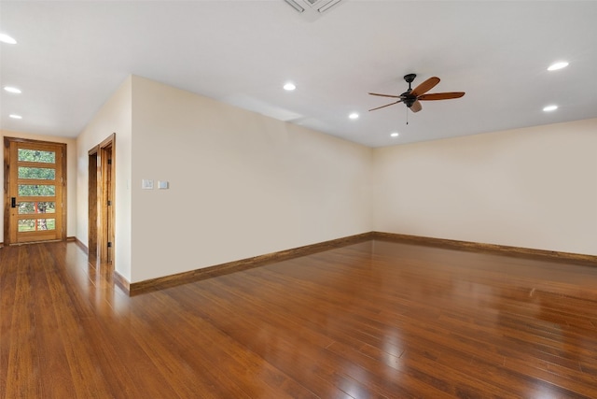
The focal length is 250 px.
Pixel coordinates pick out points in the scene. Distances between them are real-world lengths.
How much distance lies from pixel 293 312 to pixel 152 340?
1.28m

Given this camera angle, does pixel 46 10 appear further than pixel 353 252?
No

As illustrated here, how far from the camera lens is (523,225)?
553 centimetres

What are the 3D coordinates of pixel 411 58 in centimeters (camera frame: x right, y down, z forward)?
(123, -153, 277)

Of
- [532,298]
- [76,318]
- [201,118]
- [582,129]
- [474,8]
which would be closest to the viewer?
[474,8]

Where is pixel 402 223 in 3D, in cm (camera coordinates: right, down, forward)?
(297, 69, 728)

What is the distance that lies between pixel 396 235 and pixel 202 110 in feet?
19.7

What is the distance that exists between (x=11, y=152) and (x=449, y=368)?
877 centimetres

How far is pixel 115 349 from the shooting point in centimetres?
201

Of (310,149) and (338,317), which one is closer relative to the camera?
(338,317)

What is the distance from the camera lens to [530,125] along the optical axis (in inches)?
211

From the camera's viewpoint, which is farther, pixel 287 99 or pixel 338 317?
pixel 287 99

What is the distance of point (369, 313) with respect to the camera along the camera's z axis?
2.63m

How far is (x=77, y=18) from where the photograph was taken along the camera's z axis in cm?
217

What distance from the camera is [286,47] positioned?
2.57 m

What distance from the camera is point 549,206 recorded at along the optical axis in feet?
17.3

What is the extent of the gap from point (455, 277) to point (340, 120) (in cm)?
335

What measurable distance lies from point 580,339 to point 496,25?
2.79 m

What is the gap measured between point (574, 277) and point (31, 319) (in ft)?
22.5

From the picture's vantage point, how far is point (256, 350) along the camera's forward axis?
6.59 feet

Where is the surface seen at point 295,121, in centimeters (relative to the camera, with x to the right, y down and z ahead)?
(-7, -158, 520)

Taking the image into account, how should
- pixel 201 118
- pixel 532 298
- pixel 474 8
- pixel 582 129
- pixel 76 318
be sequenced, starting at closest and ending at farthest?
pixel 474 8
pixel 76 318
pixel 532 298
pixel 201 118
pixel 582 129

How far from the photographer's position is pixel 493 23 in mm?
2221
